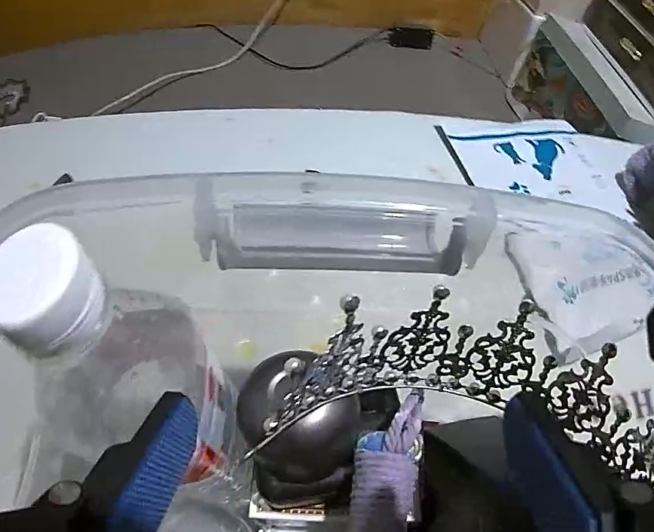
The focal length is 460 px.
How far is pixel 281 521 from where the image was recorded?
20.5cm

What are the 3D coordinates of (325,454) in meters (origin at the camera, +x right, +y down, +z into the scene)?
(-0.001, 0.080, 0.184)

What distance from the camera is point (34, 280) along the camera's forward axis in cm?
9.1

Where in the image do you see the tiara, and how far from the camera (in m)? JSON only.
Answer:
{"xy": [470, 362], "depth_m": 0.184}

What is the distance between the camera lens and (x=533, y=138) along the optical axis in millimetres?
468

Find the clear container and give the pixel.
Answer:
[334, 230]

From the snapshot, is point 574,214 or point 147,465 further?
point 574,214

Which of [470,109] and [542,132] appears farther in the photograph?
[470,109]

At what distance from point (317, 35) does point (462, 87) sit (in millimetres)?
317

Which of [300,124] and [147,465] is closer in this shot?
[147,465]

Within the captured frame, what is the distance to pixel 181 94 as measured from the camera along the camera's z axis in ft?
2.467

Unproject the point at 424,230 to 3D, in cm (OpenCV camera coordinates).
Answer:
(3.3, -1.2, 15.3)

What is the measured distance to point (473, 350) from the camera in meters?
0.181

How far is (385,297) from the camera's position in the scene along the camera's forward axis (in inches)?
6.62

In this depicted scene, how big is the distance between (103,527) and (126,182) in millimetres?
103

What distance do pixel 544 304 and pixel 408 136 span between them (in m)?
0.329

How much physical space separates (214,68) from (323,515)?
0.803 meters

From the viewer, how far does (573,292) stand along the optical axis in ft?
0.519

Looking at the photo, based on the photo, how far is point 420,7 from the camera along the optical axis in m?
0.881
